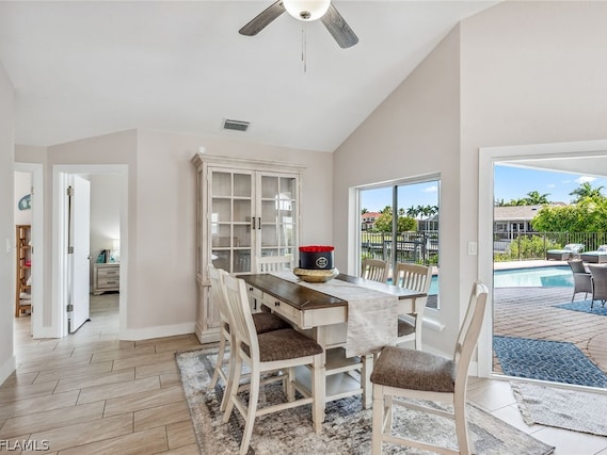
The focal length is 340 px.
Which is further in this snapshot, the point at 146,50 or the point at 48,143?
the point at 48,143

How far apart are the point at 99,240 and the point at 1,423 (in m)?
5.05

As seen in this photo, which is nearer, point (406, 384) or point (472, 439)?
point (406, 384)

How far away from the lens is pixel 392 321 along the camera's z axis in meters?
2.10

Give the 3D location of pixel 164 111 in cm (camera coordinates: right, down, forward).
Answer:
(-146, -123, 363)

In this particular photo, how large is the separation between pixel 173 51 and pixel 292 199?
6.61ft

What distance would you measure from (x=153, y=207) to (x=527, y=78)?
3.83 meters

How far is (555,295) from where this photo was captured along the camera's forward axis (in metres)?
5.40

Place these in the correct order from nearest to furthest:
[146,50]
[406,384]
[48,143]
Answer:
[406,384], [146,50], [48,143]

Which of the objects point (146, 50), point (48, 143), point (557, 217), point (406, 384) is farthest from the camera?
point (557, 217)

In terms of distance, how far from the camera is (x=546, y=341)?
3.69 metres

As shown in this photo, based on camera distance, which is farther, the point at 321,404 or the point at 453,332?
the point at 453,332

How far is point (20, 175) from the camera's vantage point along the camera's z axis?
5.34 m

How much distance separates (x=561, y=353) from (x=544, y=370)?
586mm

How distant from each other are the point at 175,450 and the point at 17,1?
307cm

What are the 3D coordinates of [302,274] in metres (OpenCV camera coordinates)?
(-0.01, 0.36, 2.55)

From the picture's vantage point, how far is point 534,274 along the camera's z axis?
20.2ft

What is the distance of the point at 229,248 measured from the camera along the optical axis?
3934 millimetres

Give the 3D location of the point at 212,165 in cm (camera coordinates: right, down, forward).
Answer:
(-99, -68, 375)

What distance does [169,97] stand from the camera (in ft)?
11.3

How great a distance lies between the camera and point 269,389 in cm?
263

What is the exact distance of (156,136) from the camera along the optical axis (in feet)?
12.8

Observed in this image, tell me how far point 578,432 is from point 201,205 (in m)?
3.73
